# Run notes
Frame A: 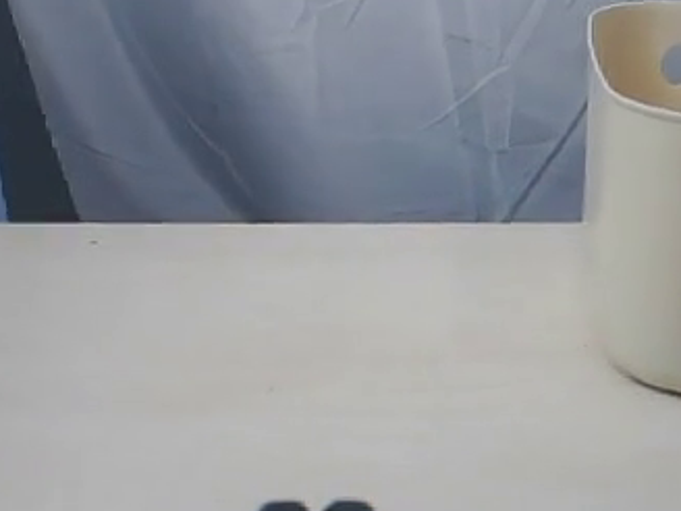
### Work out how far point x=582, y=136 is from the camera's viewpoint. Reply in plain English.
Looks like 0.831m.

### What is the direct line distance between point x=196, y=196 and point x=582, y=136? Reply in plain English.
About 0.352m, straight-line.

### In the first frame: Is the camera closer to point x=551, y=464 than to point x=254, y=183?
yes

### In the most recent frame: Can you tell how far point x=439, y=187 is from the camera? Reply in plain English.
That's 0.872m.

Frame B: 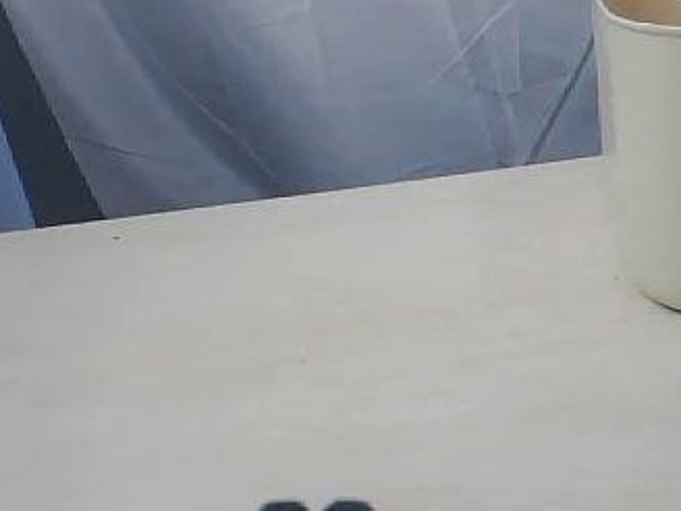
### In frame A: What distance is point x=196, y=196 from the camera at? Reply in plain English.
Around 0.952m.

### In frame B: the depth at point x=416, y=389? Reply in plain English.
Close to 0.477m.

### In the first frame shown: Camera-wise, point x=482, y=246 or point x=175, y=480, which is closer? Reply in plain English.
Should be point x=175, y=480.

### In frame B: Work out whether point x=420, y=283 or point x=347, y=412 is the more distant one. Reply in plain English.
Looks like point x=420, y=283.

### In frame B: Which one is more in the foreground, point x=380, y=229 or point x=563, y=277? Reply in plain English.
Looks like point x=563, y=277.

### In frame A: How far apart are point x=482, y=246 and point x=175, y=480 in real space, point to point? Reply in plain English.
I get 0.293m.

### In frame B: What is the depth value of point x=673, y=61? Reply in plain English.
Estimated at 0.435m.

